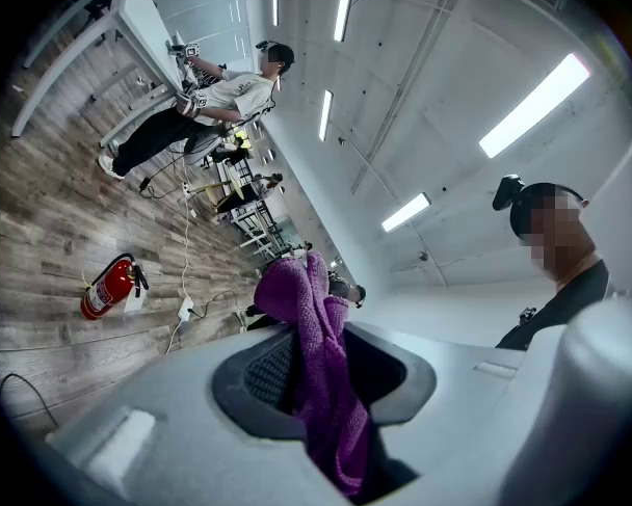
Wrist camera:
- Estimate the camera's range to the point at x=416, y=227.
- Around 262.2 cm.
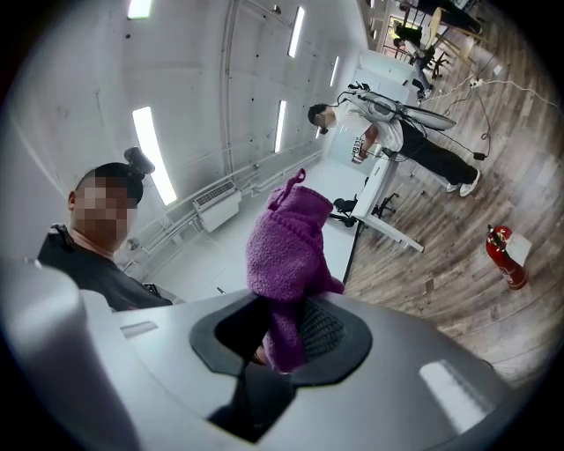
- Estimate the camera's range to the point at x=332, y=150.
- Around 526.3 cm.
